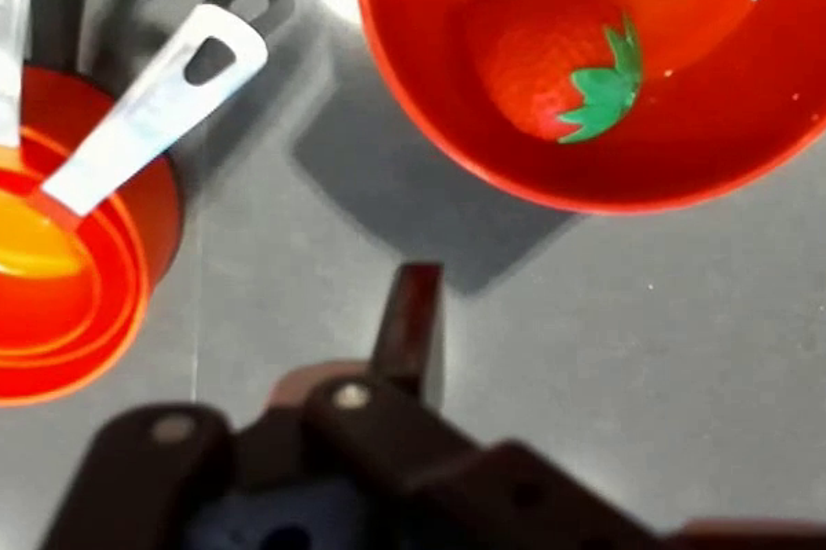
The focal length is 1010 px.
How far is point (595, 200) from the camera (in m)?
0.268
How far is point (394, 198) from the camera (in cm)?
32.3
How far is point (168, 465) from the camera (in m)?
0.100
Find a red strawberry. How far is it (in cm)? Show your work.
Position in the image: (560, 63)
Endpoints: (487, 90), (635, 30)
Size in pixels = √((635 − 487)² + (90 − 30)²) = 160 px
True size ≈ 4.1 cm
Depth = focal length × true size ÷ size in pixels = 1010 × 4.1 ÷ 160 = 25.9 cm
